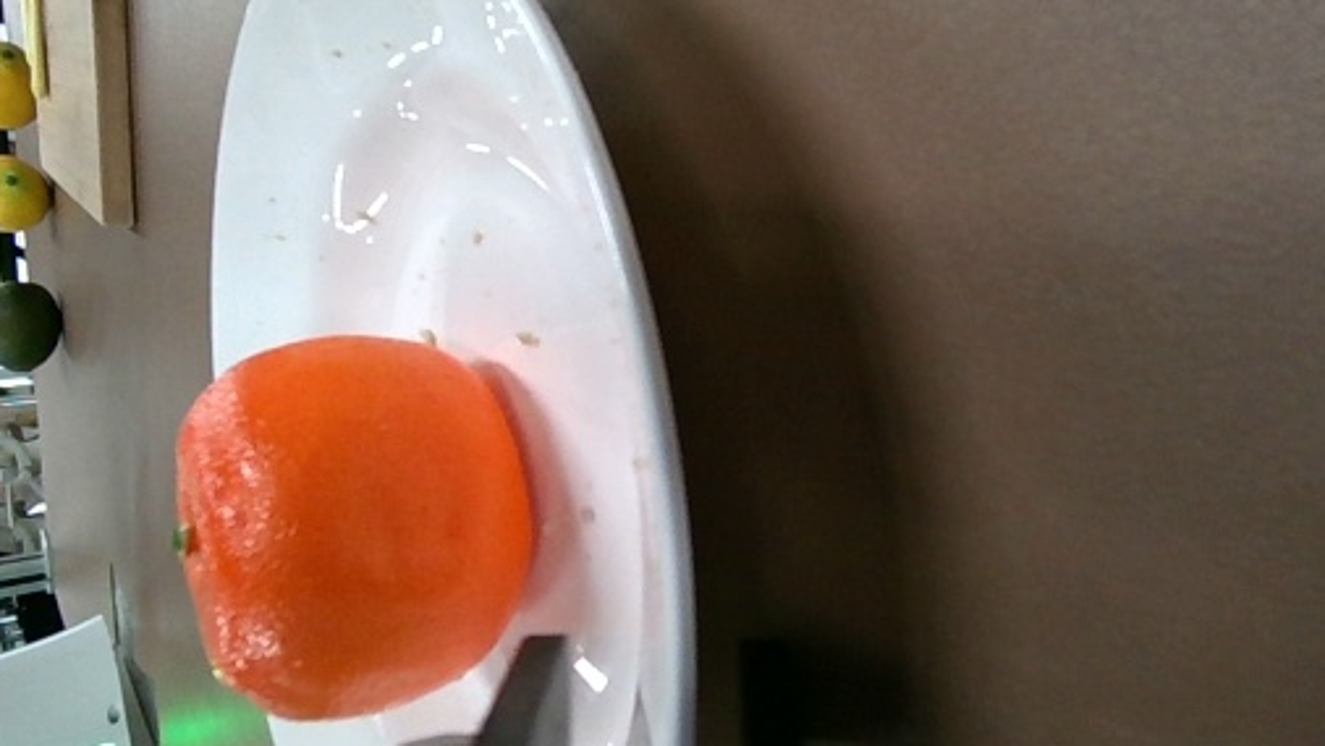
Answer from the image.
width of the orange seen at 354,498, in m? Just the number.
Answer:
0.063
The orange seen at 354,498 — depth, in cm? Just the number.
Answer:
17.4
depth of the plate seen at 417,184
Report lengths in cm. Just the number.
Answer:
23.1
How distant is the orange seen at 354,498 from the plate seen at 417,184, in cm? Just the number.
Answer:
8.4
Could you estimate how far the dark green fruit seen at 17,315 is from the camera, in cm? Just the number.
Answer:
91.4
